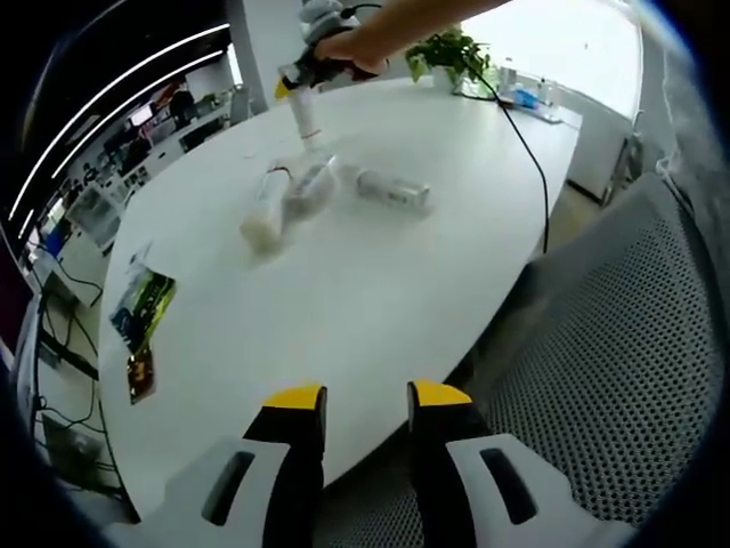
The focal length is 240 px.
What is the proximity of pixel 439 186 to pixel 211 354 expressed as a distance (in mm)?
324

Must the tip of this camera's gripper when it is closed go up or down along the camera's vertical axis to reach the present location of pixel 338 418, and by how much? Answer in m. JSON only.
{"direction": "down", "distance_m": 0.048}

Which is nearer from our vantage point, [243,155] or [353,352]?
[353,352]

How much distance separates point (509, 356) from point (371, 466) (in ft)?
0.41

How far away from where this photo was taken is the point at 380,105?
0.63 metres

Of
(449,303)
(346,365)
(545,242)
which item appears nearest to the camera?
(346,365)

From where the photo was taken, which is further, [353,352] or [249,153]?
[249,153]

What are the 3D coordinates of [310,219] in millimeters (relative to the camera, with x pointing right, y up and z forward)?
(-69, 64, 275)

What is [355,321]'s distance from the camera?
18.9cm

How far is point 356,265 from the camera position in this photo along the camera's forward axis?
0.736 ft

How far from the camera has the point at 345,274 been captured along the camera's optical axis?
0.22m

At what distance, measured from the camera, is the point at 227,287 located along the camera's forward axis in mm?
225

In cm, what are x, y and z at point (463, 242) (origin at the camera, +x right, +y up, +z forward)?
(9.5, 3.1, 23.0)

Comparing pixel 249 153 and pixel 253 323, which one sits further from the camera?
pixel 249 153

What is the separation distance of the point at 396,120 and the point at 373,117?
0.240ft

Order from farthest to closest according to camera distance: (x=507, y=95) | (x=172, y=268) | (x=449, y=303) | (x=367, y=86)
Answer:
(x=367, y=86) > (x=507, y=95) > (x=172, y=268) > (x=449, y=303)

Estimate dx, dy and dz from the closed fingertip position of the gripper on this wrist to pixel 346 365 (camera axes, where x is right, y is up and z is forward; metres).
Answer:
(-0.014, -0.016, 0.042)

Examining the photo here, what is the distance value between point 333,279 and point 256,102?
306.4cm

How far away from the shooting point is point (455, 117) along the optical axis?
0.51m

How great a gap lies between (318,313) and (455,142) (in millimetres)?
406

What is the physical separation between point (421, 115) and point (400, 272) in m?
0.52

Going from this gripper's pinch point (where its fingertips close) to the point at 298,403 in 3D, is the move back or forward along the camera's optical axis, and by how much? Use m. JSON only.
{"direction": "back", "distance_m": 0.039}

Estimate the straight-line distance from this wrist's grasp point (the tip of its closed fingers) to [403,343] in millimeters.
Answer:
56

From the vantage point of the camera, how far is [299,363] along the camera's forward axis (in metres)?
0.17

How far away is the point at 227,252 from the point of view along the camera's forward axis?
0.26 meters

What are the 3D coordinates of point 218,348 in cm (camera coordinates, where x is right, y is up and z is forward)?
(-13.6, -6.8, 18.1)

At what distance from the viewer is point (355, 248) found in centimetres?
23.8
